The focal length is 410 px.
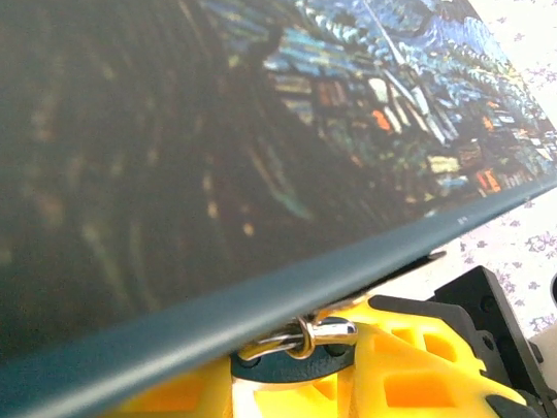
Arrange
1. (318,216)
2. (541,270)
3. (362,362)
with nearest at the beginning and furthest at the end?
(318,216) < (362,362) < (541,270)

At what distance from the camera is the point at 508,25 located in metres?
0.54

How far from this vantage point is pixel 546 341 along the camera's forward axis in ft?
0.47

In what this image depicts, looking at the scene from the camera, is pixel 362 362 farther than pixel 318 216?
Yes

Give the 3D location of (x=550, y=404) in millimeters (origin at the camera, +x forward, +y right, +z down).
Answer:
(131, 88, 63)

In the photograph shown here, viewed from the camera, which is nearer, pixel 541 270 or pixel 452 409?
pixel 452 409

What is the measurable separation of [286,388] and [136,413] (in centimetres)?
2.9

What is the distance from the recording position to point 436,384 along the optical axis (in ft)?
0.22

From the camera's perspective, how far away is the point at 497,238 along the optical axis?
55.0 cm

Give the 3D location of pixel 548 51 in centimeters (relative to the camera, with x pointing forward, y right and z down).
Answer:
(51.1, 34.6, -20.2)

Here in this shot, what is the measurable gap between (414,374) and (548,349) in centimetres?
10.3

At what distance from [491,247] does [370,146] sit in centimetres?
57.2

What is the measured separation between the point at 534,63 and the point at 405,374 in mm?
589

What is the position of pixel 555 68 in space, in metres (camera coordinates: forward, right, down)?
(0.508, 0.352, -0.178)

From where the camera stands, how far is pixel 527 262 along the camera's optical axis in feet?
1.75

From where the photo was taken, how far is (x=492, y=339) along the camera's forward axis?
144 millimetres

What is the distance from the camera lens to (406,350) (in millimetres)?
78

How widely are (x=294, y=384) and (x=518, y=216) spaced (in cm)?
55.4

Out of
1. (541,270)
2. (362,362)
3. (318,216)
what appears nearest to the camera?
(318,216)

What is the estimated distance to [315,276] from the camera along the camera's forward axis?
0.220ft

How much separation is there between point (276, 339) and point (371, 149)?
41 mm

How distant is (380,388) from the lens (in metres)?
0.07
